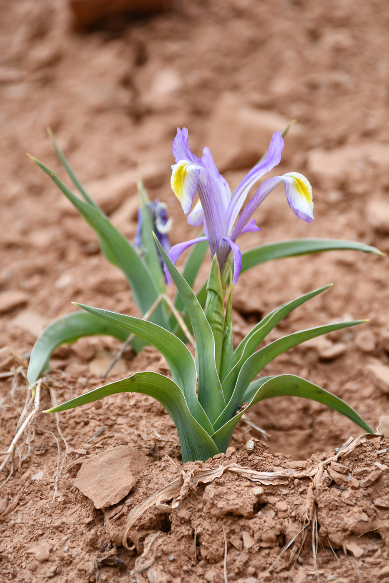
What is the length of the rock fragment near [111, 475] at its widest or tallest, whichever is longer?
about 3.1 centimetres
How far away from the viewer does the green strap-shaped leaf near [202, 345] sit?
about 26.1 centimetres
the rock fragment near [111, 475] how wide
about 2.1 centimetres
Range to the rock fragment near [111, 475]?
about 26.1 centimetres
